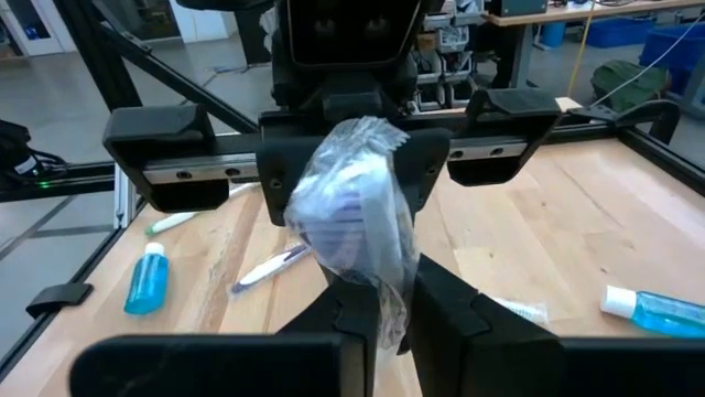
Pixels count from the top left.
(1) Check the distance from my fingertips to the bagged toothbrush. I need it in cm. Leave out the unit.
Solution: 3
